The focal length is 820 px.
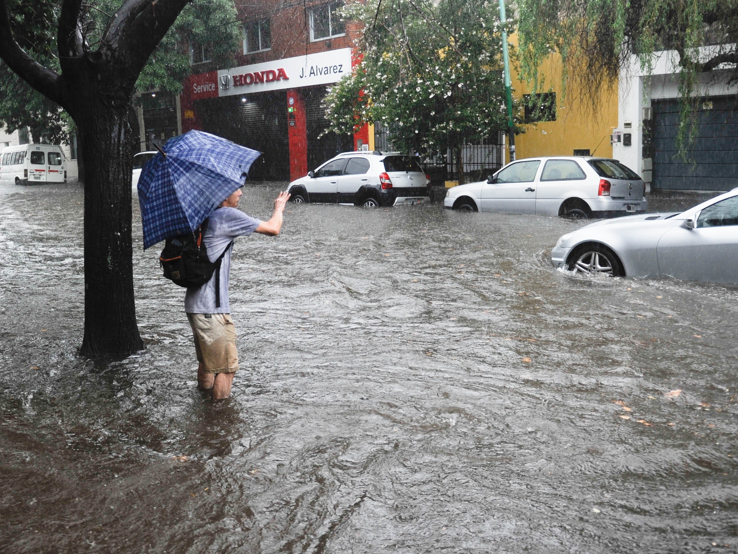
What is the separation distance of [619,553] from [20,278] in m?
9.43

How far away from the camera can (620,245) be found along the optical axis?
9.61m

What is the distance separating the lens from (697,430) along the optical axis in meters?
5.06

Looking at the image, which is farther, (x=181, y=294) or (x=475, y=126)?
(x=475, y=126)

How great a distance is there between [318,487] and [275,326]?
3.71 m

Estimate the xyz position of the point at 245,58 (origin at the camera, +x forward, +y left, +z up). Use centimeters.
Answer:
(3312, 508, 896)

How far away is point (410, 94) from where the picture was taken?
70.0 feet

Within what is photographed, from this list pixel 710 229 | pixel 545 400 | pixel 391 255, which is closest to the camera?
pixel 545 400

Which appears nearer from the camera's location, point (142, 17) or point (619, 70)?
point (142, 17)

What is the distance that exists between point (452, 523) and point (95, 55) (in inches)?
170

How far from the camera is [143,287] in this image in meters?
10.0

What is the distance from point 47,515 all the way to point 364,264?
7.80 metres

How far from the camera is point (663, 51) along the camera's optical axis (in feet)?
60.9

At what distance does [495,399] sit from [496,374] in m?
0.60

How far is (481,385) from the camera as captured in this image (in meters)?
5.94

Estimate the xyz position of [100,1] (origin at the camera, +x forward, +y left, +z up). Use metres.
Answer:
(20.08, 6.77, 6.97)

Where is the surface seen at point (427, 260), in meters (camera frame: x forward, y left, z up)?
(11.77, -0.83, 0.24)

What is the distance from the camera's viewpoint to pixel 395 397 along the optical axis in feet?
18.6

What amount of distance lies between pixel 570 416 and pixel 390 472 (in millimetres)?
1451

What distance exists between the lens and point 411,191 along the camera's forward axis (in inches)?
805

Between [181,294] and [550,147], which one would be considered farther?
[550,147]

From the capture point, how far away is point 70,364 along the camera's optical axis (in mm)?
6481

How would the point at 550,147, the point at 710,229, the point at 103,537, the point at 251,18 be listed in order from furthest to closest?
the point at 251,18 → the point at 550,147 → the point at 710,229 → the point at 103,537
